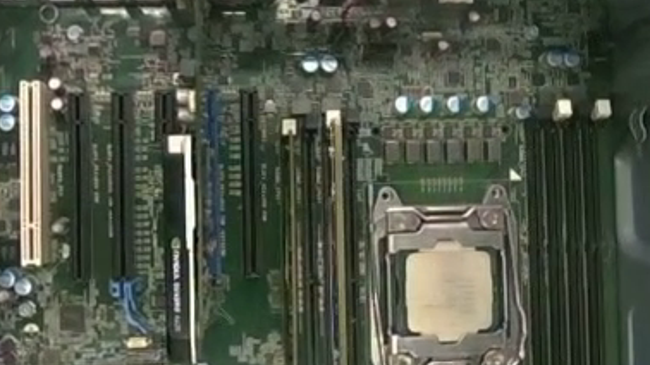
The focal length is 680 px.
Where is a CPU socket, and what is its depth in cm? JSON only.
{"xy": [447, 314], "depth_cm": 33.2}
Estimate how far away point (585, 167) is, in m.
0.347
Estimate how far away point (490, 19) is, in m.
0.348
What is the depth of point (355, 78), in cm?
34.1
